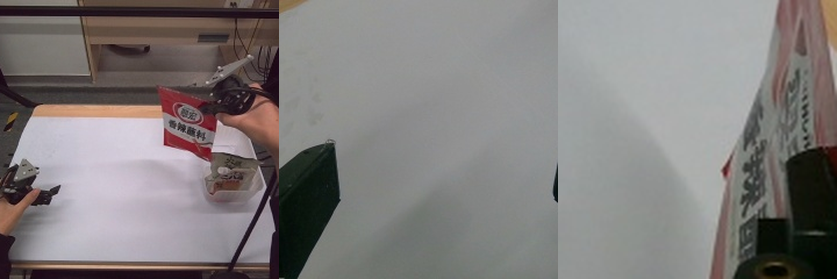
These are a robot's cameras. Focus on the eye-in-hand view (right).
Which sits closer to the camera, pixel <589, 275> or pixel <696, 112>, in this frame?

Pixel <589, 275>.

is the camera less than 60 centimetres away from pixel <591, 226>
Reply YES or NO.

YES.

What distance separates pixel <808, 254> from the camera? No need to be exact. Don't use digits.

Eight centimetres.

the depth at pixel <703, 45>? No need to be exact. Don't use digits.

Forty-four centimetres.

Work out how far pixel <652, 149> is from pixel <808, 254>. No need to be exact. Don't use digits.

Thirty-two centimetres.

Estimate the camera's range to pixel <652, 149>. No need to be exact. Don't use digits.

Thirty-nine centimetres.

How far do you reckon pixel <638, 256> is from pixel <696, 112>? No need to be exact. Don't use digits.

Twelve centimetres.

